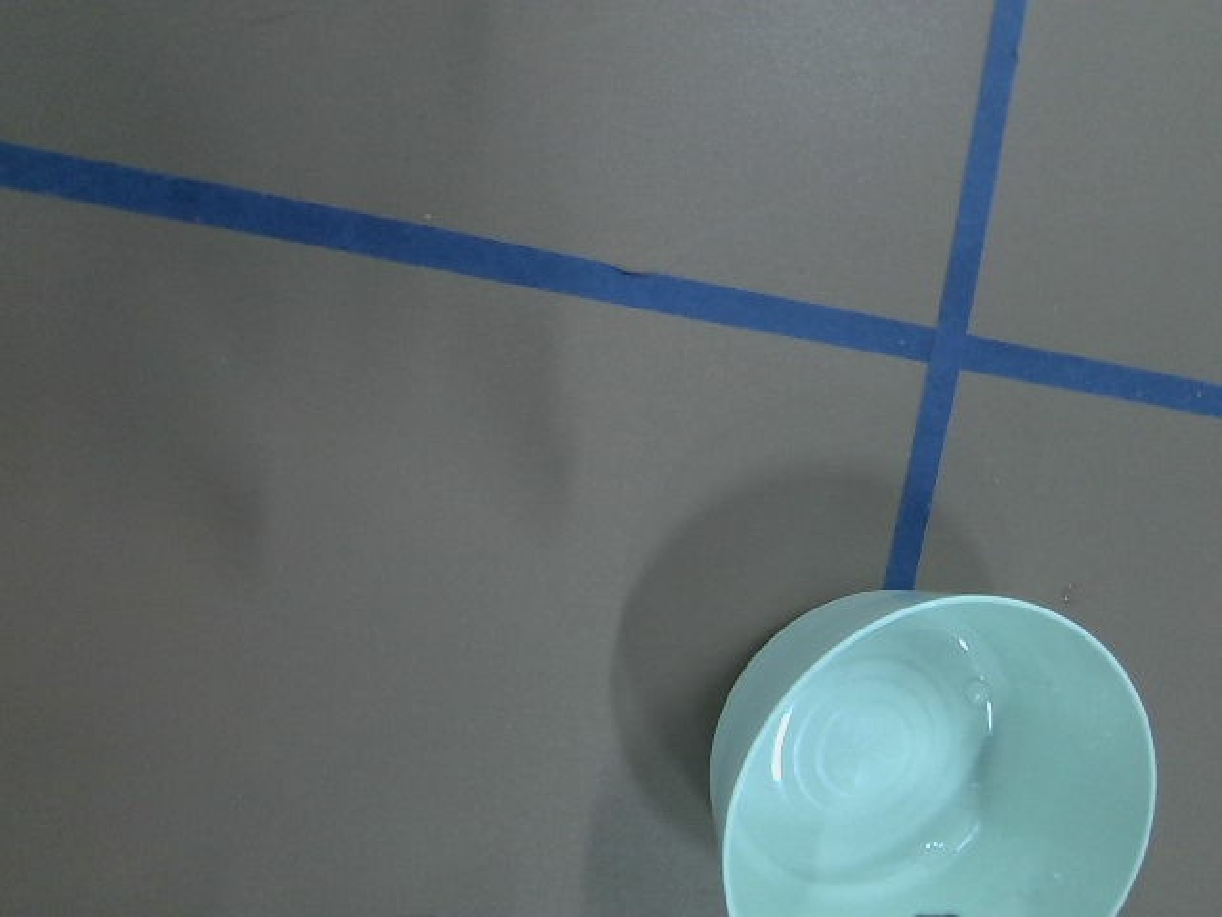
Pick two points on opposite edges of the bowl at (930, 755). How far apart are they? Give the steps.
Actual span ≈ 11.5 cm
Opposite edges: (713, 754), (1154, 754)
Span in the image = 1154 - 713 = 441 px
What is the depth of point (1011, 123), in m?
0.25
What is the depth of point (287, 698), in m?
0.23
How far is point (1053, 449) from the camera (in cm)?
26.4
